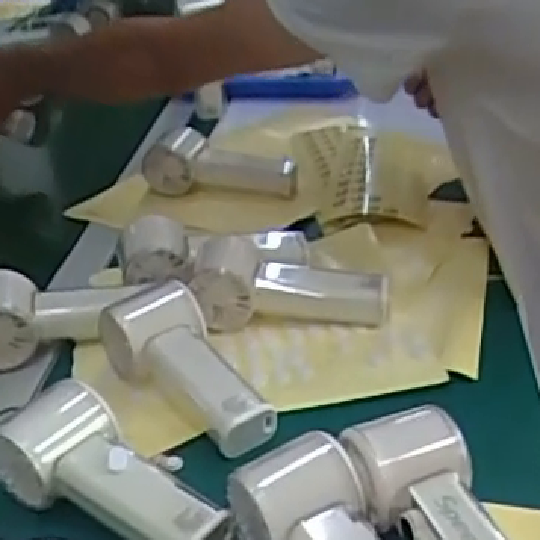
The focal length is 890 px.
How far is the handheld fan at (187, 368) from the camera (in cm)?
60.7
